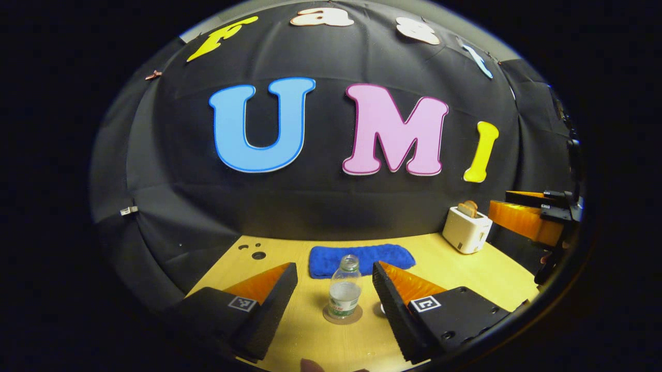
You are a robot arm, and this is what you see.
Distance (the table at x=434, y=259, the white toaster at x=466, y=230) = 19 centimetres
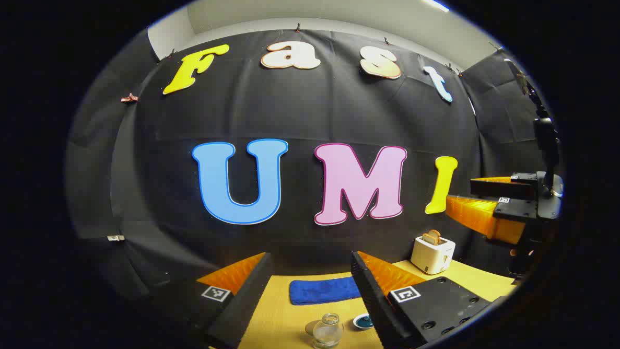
Distance (the folded blue cloth at x=321, y=290, the white toaster at x=432, y=253) = 51 centimetres
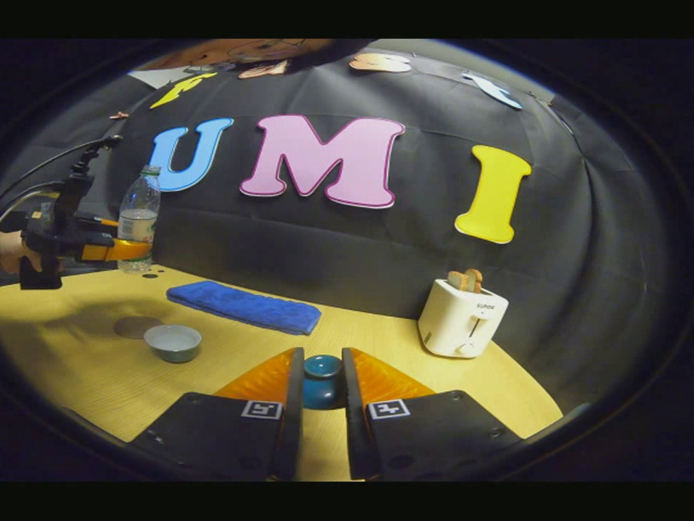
Distance (the white toaster at x=464, y=318, the open teacup at x=173, y=342) = 46 centimetres
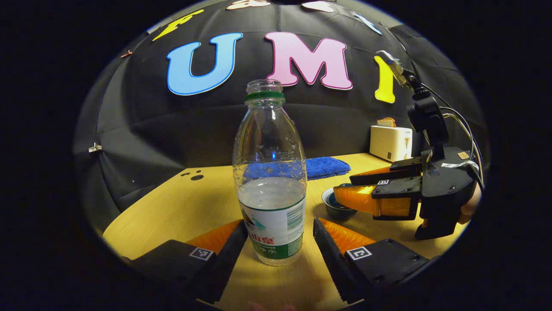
Distance (the surface at x=245, y=65, the surface at x=334, y=139) = 48 centimetres
